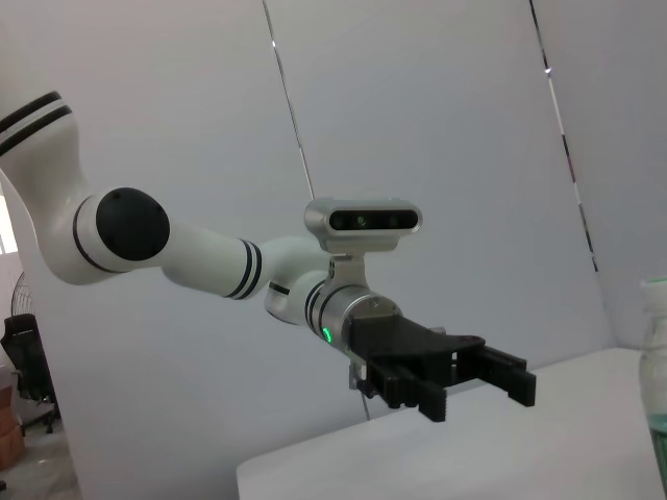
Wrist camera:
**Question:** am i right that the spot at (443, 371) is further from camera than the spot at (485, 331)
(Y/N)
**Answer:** N

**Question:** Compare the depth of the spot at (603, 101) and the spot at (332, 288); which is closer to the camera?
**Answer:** The spot at (332, 288)

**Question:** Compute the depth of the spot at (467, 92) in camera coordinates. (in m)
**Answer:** 0.948m

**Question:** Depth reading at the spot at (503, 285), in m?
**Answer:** 0.960m

